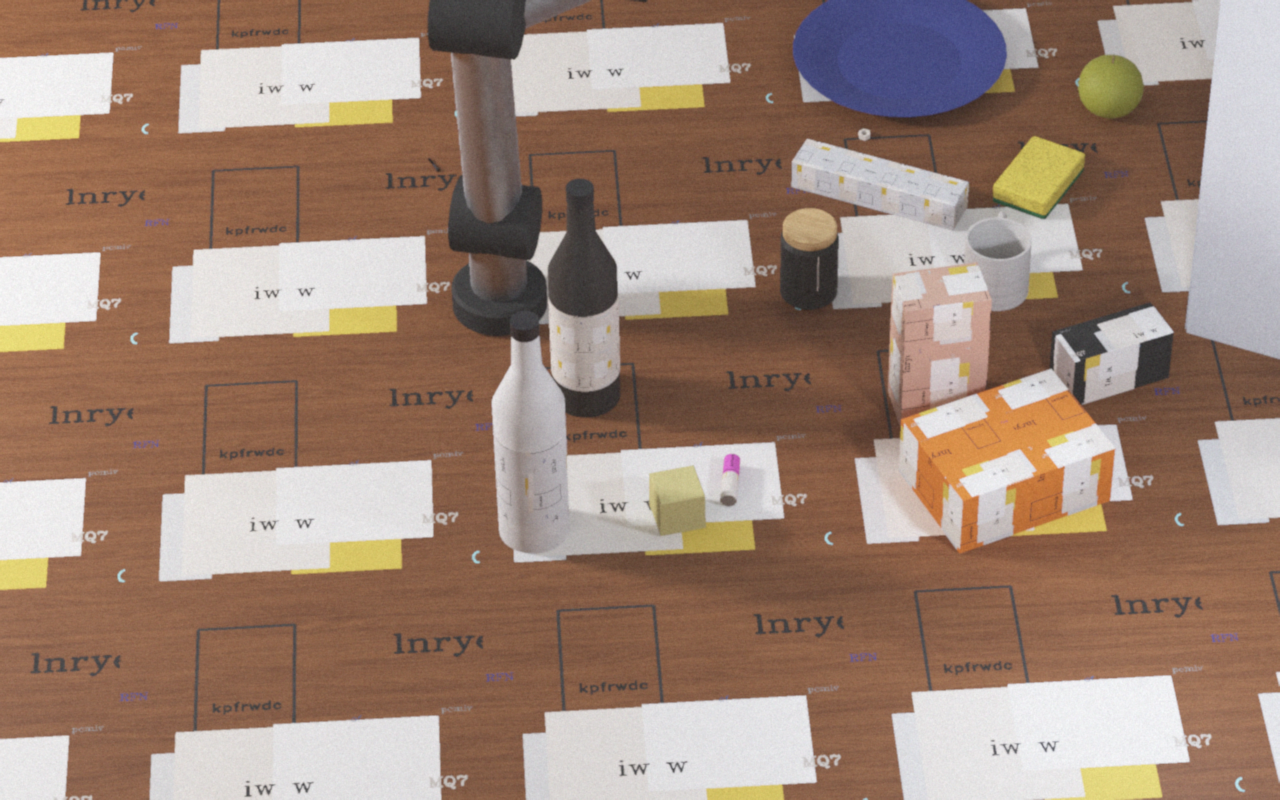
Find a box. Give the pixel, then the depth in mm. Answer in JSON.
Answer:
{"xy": [938, 337], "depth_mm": 4192}

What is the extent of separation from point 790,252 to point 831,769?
0.705 meters

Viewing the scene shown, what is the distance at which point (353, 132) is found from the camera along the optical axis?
467.1 centimetres

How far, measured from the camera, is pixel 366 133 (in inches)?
183.82

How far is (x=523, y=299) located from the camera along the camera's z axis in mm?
4392

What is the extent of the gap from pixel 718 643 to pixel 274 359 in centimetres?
66.7

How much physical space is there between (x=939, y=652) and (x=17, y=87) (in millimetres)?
1442

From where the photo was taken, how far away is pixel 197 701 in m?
3.996

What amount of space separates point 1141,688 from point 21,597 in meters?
1.182

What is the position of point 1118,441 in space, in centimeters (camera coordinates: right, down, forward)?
(52.6, 4.6, 425.8)

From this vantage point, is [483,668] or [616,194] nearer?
[483,668]

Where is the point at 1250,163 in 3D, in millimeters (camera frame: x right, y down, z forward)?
(660, -256, 4190)

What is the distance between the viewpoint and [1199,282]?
14.206 feet

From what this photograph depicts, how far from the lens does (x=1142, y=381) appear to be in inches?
169.92

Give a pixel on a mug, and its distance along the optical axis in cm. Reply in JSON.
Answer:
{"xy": [1001, 259], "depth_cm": 436.8}

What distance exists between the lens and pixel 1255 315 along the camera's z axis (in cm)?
432.5

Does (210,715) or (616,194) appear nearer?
(210,715)

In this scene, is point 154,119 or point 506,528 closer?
point 506,528

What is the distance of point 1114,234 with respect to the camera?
4.512 m
